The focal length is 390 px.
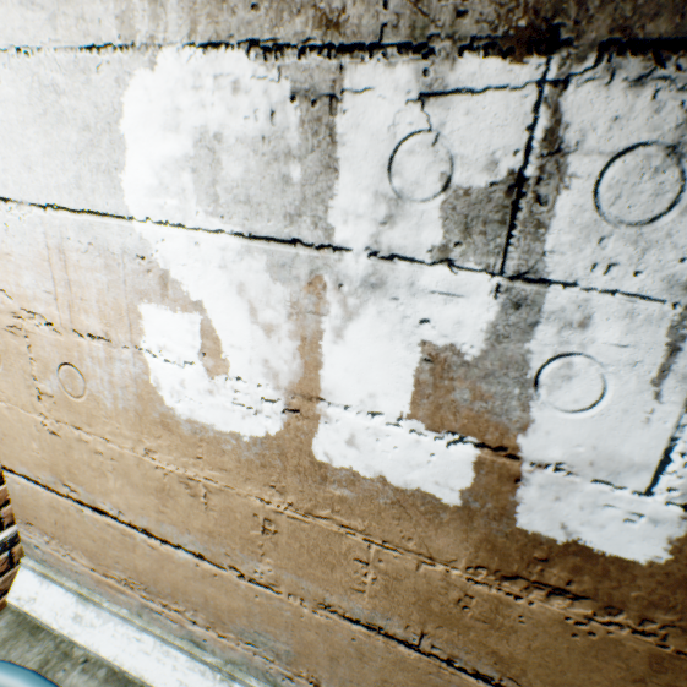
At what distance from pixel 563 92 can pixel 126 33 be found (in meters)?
0.83

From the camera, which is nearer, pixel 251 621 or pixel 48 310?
pixel 48 310

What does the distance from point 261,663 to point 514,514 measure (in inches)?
41.1

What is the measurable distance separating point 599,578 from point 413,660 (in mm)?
553

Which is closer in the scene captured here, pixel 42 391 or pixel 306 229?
pixel 306 229

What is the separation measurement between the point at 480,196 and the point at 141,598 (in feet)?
5.57

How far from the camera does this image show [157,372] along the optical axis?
3.48 feet

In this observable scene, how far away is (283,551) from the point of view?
1084mm

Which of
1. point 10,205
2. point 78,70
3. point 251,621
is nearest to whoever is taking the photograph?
point 78,70

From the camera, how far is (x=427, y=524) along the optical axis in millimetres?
875

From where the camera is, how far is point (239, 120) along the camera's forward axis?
2.50 feet

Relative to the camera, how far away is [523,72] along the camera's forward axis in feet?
1.87

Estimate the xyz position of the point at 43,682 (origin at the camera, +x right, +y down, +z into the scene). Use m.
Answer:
(-0.99, 1.12, 1.35)

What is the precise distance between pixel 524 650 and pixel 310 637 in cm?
60

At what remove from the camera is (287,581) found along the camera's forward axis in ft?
3.65

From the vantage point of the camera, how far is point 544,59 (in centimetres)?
56

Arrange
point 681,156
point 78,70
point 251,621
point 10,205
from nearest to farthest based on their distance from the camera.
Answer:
point 681,156 < point 78,70 < point 10,205 < point 251,621

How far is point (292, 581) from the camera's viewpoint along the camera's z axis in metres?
1.11

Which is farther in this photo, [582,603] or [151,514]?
[151,514]

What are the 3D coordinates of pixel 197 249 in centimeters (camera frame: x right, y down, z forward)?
(-32, -21, 89)

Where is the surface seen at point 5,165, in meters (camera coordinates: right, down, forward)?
(-0.86, -0.46, 1.04)

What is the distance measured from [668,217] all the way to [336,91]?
1.85ft

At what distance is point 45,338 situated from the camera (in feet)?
3.92
